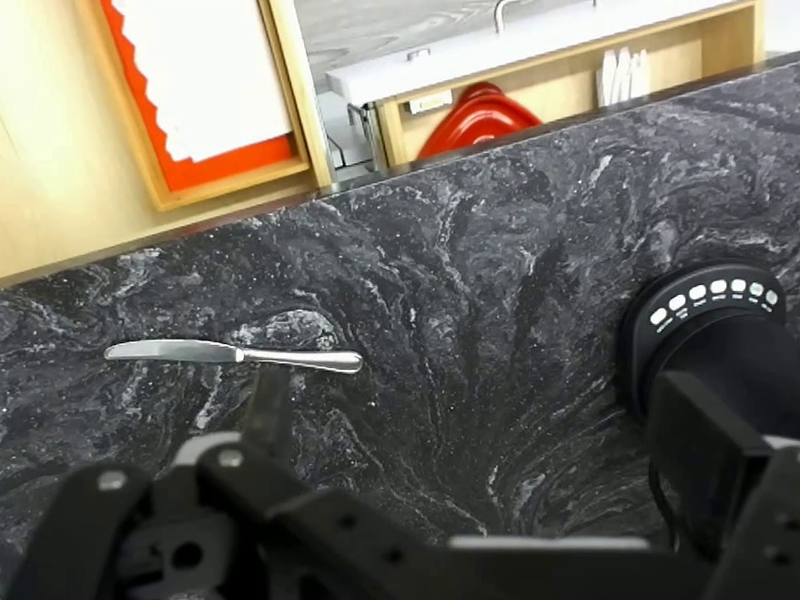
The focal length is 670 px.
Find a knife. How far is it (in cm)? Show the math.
Position in the image: (155, 349)
Endpoints: (109, 347), (362, 362)
Span in the image = √((362 − 109)² + (362 − 347)²) = 253 px
True span ≈ 22.6 cm
Distance from the camera = focal length × true span / span in the image = 670 × 22.6 / 253 = 59.8 cm
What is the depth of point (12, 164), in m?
0.65
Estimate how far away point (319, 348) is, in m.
0.62
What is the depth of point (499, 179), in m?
0.58
